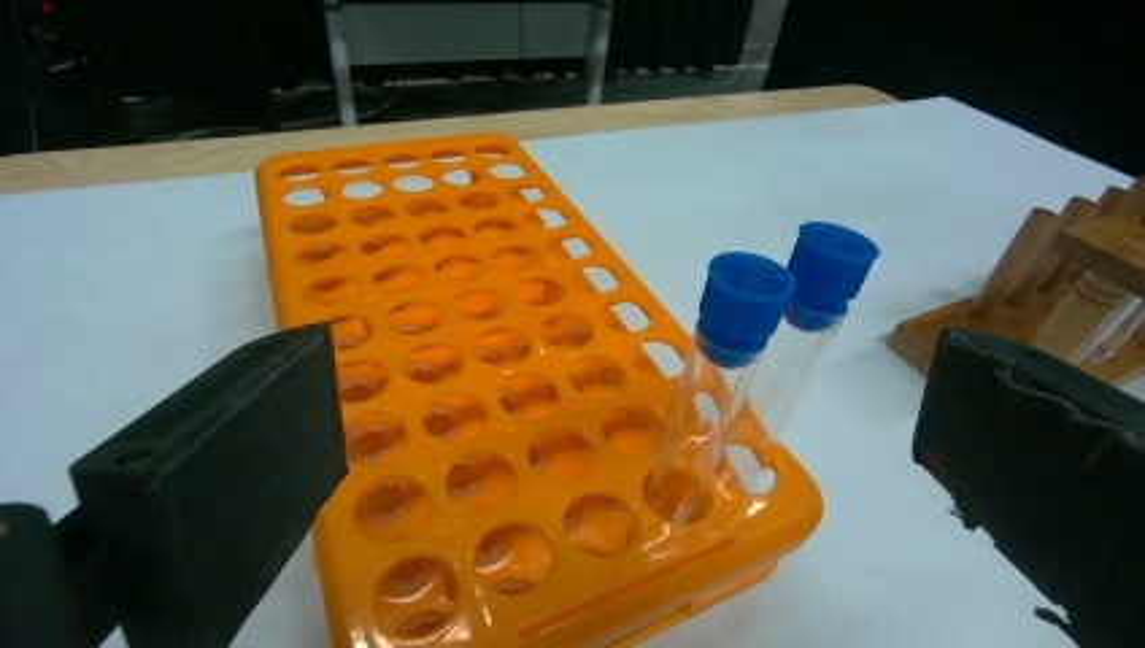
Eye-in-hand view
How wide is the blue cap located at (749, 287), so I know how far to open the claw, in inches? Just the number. 0.6
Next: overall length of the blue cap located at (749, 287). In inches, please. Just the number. 0.9
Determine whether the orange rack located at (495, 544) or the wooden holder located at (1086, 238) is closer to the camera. orange rack
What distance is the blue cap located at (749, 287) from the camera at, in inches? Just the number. 4.5
